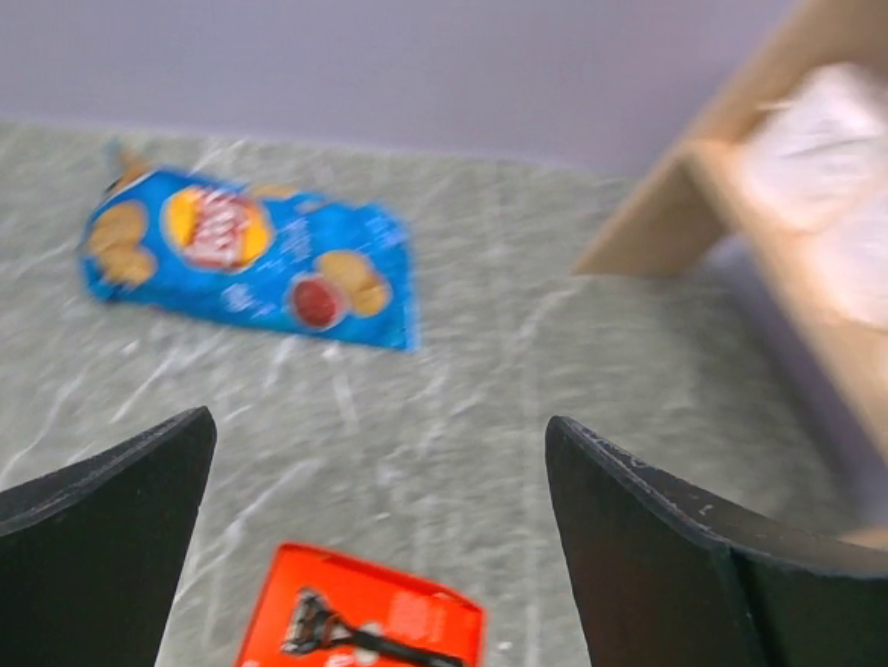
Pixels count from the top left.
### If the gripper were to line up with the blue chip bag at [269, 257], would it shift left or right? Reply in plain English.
It's left for the blue chip bag.

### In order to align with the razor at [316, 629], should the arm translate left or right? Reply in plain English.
Left, judging by the image.

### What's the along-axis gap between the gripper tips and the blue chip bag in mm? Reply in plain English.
The blue chip bag: 344 mm.

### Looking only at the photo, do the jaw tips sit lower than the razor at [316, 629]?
No.

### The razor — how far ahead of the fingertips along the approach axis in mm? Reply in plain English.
37 mm or so.

